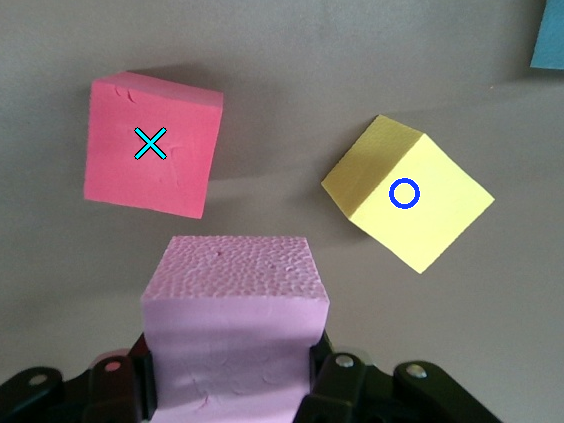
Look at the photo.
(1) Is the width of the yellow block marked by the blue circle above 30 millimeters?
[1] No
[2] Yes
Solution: 2
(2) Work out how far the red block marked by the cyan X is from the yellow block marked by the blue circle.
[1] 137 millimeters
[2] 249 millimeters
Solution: 1
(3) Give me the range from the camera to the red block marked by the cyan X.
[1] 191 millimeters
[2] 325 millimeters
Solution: 1
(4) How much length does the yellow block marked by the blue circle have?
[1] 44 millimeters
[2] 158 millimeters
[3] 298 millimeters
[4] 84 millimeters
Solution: 4
